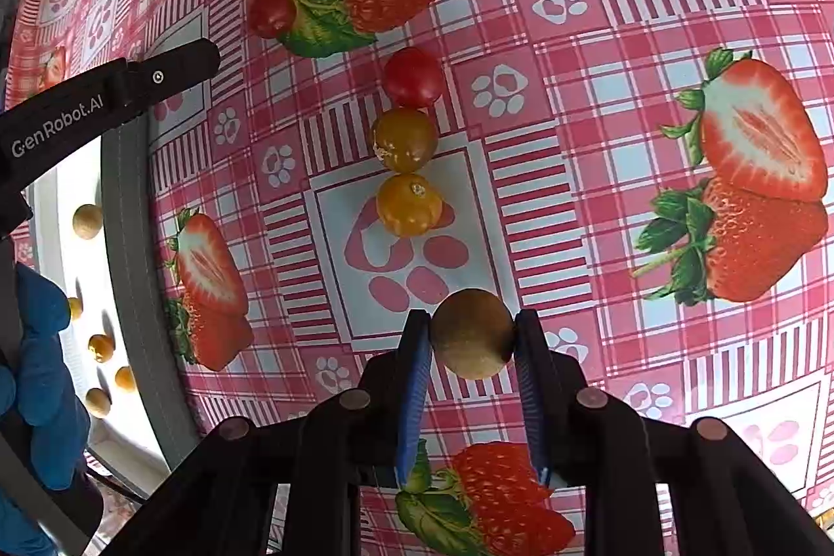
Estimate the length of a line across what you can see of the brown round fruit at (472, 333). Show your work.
Actual size: about 2.7 cm
Edge pixels: (472, 288), (472, 380)
Size in pixels = 380 - 288 = 92 px
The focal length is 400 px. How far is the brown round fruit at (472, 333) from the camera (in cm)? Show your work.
Distance = focal length * actual size / size in pixels = 400 * 2.7 / 92 = 11.7 cm
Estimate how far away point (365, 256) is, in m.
0.151
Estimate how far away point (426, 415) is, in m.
0.152
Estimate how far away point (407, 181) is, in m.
0.129
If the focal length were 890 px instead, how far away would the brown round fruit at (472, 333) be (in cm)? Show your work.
Distance = focal length * actual size / size in pixels = 890 * 2.7 / 92 = 26.1 cm
